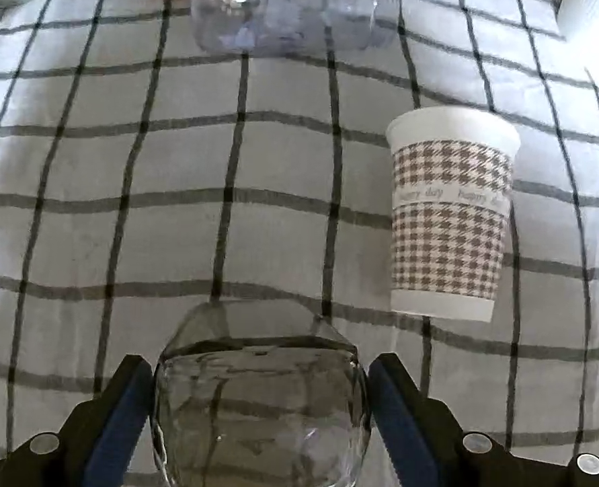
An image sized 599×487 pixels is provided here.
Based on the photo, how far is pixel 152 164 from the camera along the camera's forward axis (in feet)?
0.754

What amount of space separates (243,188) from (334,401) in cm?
15.0

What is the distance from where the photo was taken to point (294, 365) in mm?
104

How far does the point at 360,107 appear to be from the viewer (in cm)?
24.7

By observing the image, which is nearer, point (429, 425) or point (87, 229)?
point (429, 425)

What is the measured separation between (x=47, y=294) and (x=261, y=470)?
0.580 ft

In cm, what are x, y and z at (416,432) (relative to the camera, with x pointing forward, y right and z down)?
(7.8, 2.5, 3.9)

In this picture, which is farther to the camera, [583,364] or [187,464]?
[583,364]

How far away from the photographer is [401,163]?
0.192 metres

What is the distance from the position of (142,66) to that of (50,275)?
150mm

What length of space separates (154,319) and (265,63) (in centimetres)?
17.4

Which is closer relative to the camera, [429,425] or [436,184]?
[429,425]

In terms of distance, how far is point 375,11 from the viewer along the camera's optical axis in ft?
0.693

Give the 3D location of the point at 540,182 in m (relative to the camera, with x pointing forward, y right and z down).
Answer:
(0.242, 0.162, -0.041)

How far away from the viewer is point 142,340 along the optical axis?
0.203m

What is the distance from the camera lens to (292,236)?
222 millimetres

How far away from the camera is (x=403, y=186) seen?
18.8 centimetres
